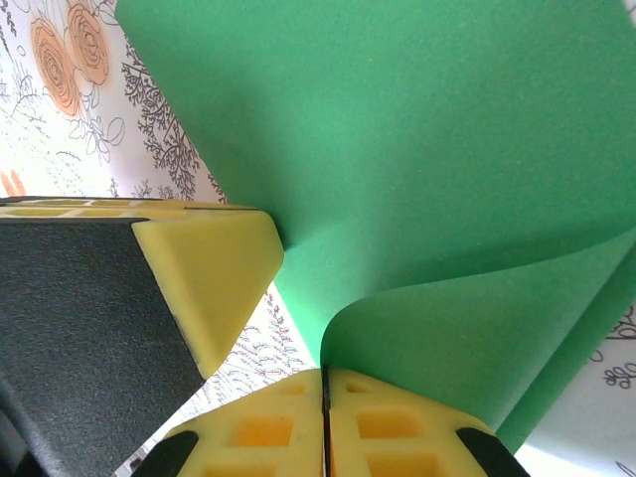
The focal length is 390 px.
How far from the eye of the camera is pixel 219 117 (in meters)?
0.103

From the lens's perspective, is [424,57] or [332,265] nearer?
[424,57]

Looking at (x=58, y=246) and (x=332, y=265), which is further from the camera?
(x=332, y=265)

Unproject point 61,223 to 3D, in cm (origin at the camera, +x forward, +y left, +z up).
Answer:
(6.6, 4.5, 0.3)

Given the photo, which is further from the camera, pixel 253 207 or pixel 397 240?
pixel 253 207

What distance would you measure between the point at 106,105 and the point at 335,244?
11.3 centimetres

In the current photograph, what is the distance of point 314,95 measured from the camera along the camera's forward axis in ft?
0.269

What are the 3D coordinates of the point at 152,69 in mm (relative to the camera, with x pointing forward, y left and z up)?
(113, 49, 50)

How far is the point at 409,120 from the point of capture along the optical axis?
0.071 metres

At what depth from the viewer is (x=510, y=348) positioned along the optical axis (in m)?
0.067

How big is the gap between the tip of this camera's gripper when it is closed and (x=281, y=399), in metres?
0.022

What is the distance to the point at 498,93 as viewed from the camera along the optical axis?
60 millimetres

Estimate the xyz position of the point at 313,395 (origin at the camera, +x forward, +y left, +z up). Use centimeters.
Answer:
(7.5, 0.1, -3.0)

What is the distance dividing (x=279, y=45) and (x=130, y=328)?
0.065m

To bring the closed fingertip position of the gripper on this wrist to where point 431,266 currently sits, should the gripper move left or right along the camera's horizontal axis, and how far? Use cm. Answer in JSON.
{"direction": "right", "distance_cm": 2.2}

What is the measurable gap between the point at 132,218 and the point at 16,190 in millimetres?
316

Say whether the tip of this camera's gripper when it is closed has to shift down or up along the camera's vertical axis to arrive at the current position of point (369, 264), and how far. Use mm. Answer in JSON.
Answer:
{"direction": "up", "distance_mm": 29}

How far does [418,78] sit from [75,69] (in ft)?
0.488

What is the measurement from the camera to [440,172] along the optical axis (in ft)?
0.233

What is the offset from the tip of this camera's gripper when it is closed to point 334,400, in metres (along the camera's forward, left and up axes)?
(-0.021, -0.001, 0.005)

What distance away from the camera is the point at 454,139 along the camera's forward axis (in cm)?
6.7

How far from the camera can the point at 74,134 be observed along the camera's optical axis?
18.0cm

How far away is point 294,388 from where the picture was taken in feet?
0.260

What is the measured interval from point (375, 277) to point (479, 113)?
0.042m
